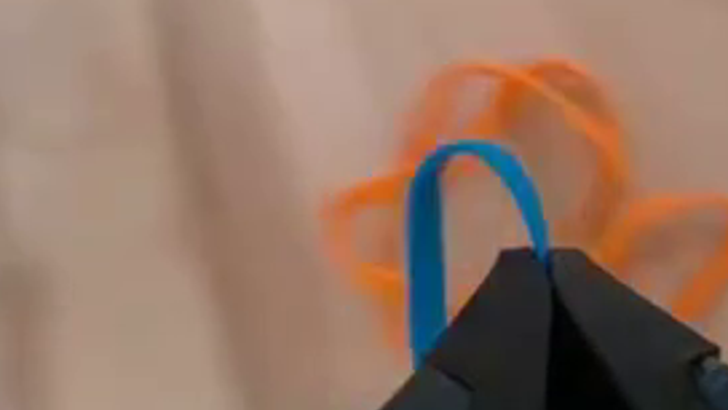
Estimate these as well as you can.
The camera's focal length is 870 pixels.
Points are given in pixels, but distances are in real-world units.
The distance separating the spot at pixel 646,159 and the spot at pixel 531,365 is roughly 112 mm.
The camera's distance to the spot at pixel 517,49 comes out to 192 mm.
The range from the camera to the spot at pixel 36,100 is 221 mm.
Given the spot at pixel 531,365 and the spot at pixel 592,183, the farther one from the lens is the spot at pixel 592,183.
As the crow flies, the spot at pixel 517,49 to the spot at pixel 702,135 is 45 mm.
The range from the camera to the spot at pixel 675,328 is 80 mm.
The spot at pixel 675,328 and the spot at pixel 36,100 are 182 mm apart.
